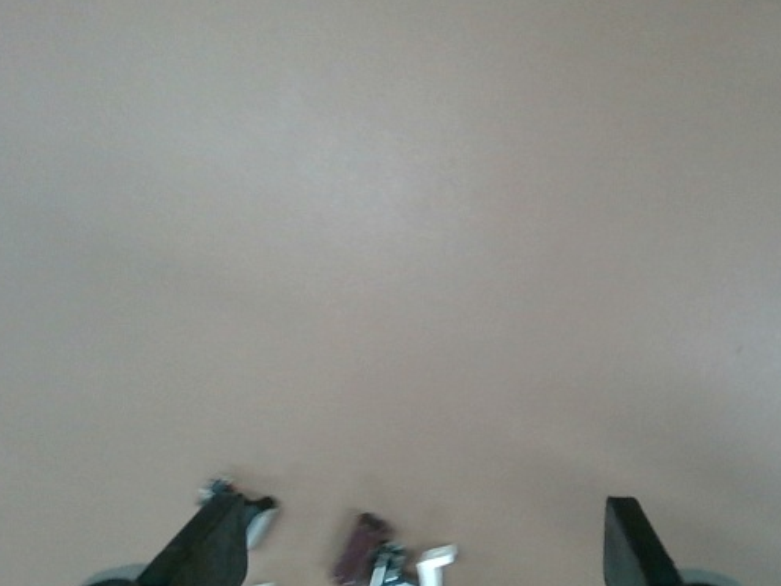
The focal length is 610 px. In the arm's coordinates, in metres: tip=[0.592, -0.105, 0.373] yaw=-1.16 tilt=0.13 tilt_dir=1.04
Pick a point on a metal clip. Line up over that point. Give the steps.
Metal clip: pixel (389, 578)
Where the gripper would land: (484, 375)
Offset right in the picture: about -0.087 m
Offset up in the picture: about -0.177 m
Picture right, in the arm's axes = (cos(yaw), sin(yaw)) = (cos(-1.16), sin(-1.16)) = (0.399, -0.917)
Picture up, in the arm's axes = (-sin(yaw), cos(yaw)) = (0.917, 0.399)
Move = offset right * picture right + offset up * picture up = -0.087 * (0.399, -0.917) + (-0.177) * (0.917, 0.399) = (-0.197, 0.009) m
New position = tip + move = (0.592, -0.105) + (-0.197, 0.009) = (0.395, -0.096) m
Length of the move = sqrt((-0.197)^2 + 0.009^2) = 0.197 m
Lined up before the move (within 0.02 m)? 0.197 >= 0.02, so no
